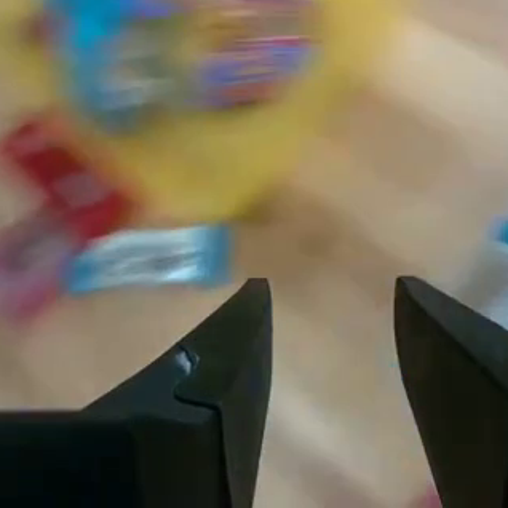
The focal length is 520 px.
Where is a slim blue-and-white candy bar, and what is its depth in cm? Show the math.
Pixel: (155, 257)
Endpoints: (146, 231), (149, 285)
Apparent span = sqrt((149 - 146)^2 + (285 - 231)^2) = 54 px
Physical span: about 3.0 cm
Depth = focal length * physical span / apparent span = 520 * 3.0 / 54 = 28.9 cm
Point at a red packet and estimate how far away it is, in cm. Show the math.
Pixel: (83, 202)
Endpoints: (45, 197), (82, 160)
Apparent span = sqrt((82 - 45)^2 + (197 - 160)^2) = 52 px
Physical span: about 3.3 cm
Depth = focal length * physical span / apparent span = 520 * 3.3 / 52 = 33.0 cm
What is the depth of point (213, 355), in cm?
7.1
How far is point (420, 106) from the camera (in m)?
0.285
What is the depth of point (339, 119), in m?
0.293
